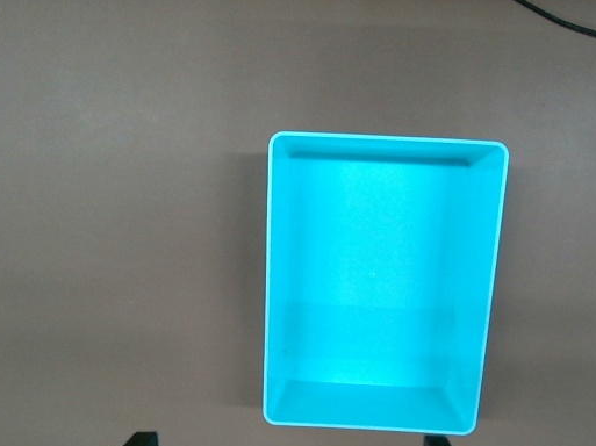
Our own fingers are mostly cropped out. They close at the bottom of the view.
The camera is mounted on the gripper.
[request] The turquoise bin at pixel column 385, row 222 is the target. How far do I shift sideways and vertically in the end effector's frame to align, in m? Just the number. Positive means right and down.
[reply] (0.09, -0.08)
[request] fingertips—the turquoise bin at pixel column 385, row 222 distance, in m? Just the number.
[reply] 0.42
